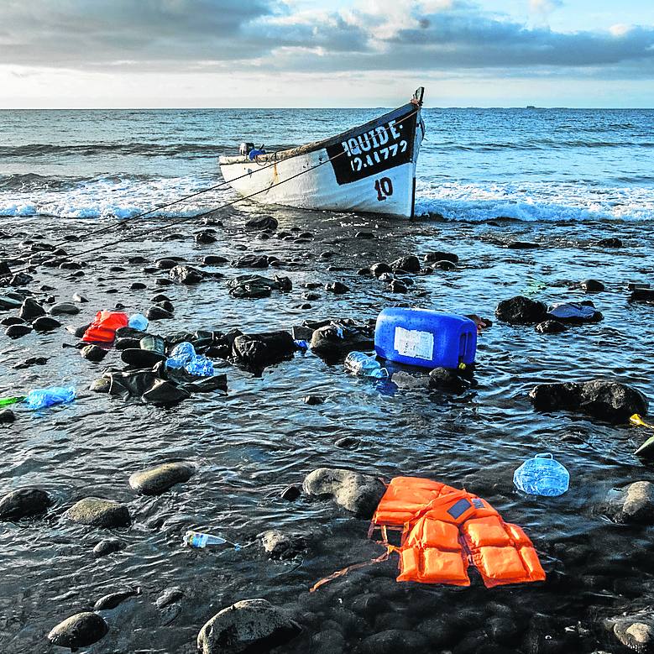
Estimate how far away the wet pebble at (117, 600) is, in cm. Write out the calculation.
Opposite edges: (93, 609), (140, 588)
Physical span ≈ 26.0 cm
Apparent span = √((140 − 93)² + (609 − 588)²) = 51 px
Focal length ≈ 720 px
Distance from the camera = focal length × physical span / apparent span = 720 × 26.0 / 51 = 367.1 cm
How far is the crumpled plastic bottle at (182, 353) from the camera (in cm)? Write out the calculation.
Opposite edges: (190, 342), (167, 367)
Physical span ≈ 34.2 cm
Apparent span = √((190 − 167)² + (367 − 342)²) = 34 px
Distance from the camera = focal length × physical span / apparent span = 720 × 34.2 / 34 = 724.2 cm
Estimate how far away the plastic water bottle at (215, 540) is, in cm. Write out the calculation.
Opposite edges: (182, 538), (240, 546)
Physical span ≈ 33.8 cm
Apparent span = √((240 − 182)² + (546 − 538)²) = 59 px
Distance from the camera = focal length × physical span / apparent span = 720 × 33.8 / 59 = 412.5 cm
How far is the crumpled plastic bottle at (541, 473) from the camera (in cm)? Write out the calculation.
Opposite edges: (512, 476), (570, 476)
Physical span ≈ 38.3 cm
Apparent span = 570 − 512 = 58 px
Distance from the camera = focal length × physical span / apparent span = 720 × 38.3 / 58 = 475.4 cm
